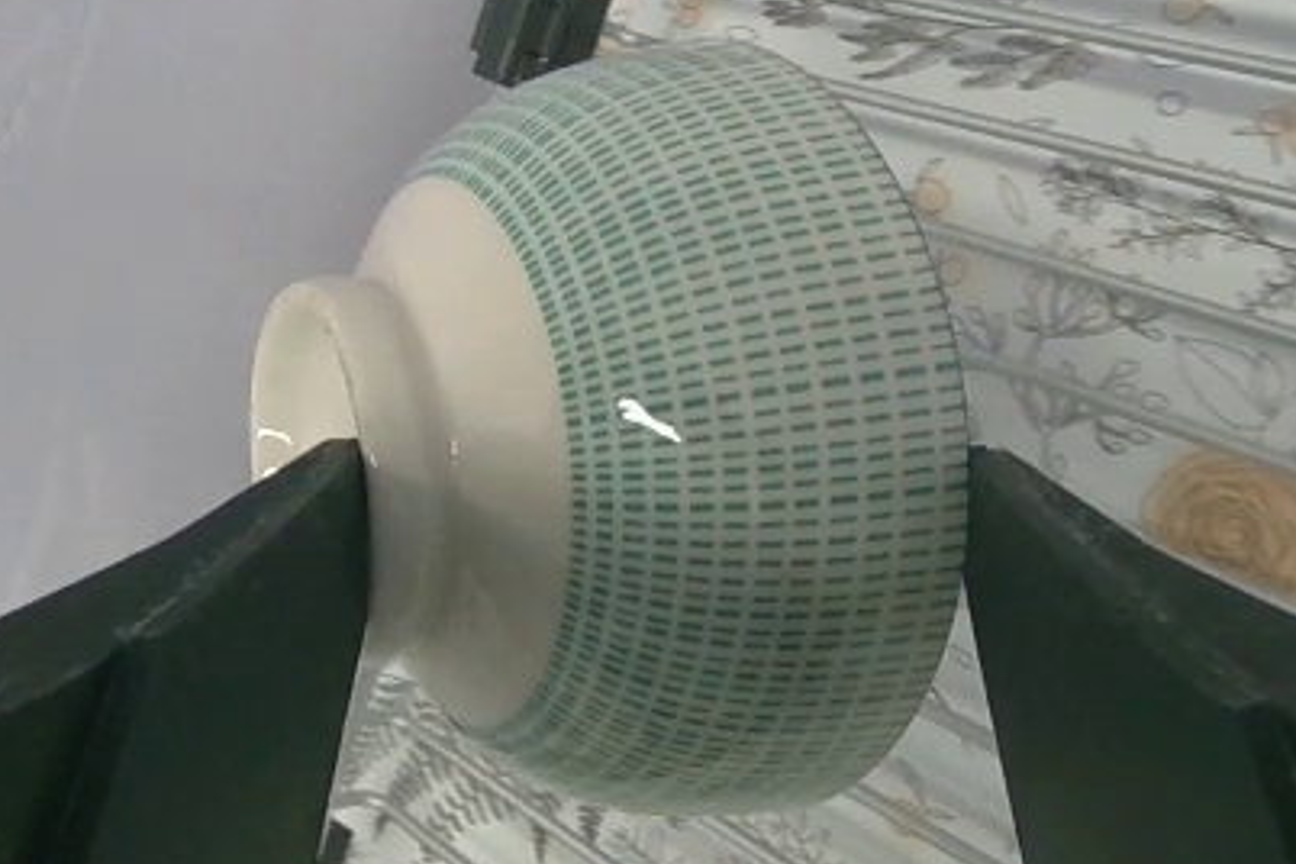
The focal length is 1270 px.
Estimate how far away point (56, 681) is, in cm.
7.8
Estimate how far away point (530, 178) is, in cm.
14.7
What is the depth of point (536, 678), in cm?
14.0
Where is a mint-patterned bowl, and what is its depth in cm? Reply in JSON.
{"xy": [633, 359], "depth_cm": 13.5}
